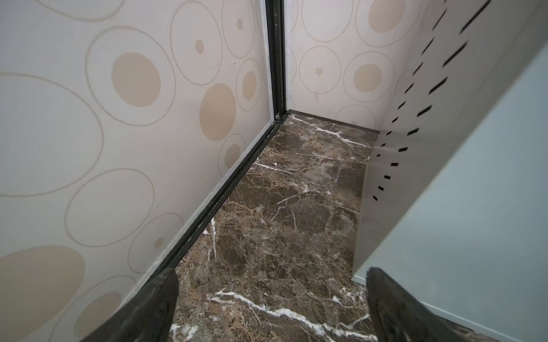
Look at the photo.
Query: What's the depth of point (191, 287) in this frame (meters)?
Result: 0.277 meters
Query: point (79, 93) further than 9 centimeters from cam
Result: Yes
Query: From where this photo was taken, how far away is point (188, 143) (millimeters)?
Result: 333 millimeters
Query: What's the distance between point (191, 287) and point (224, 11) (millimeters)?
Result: 409 millimeters
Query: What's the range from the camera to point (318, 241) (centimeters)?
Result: 30.5 centimeters
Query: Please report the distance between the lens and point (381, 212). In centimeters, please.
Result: 20.5 centimeters
